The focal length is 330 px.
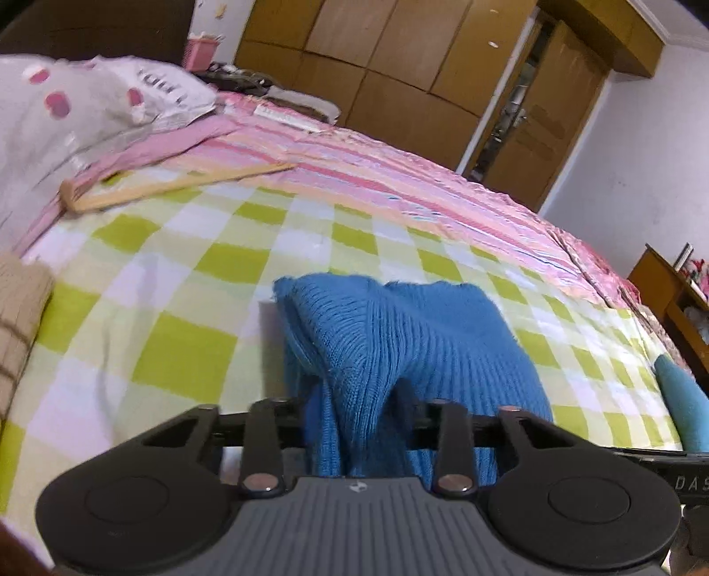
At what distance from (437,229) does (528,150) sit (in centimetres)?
254.6

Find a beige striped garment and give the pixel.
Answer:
(18, 319)

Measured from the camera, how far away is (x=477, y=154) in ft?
7.972

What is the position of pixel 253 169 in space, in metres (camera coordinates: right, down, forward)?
(-0.170, -0.228, 0.492)

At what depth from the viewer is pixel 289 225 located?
35.0 centimetres

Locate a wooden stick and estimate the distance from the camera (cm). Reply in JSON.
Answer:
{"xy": [153, 188], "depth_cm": 32.1}

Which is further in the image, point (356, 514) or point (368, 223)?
point (368, 223)

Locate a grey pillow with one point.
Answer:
(67, 111)

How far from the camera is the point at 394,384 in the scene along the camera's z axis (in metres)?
0.146

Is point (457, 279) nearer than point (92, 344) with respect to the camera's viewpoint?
No

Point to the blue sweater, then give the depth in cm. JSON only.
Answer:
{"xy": [412, 337], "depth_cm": 17.7}

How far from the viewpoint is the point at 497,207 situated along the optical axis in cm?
87.6

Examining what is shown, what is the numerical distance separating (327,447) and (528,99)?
2909 mm

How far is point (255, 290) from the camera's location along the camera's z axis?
0.247m

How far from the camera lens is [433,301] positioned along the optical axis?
0.244m

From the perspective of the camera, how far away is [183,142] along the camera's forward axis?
1.510 ft

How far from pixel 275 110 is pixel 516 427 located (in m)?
1.101

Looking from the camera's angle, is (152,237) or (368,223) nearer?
(152,237)

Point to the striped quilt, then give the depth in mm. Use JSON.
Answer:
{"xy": [399, 177], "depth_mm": 723}

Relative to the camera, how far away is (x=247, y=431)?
0.079m

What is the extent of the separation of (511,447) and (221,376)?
0.160 metres

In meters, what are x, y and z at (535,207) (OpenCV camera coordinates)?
(1.732, -0.974, 2.765)
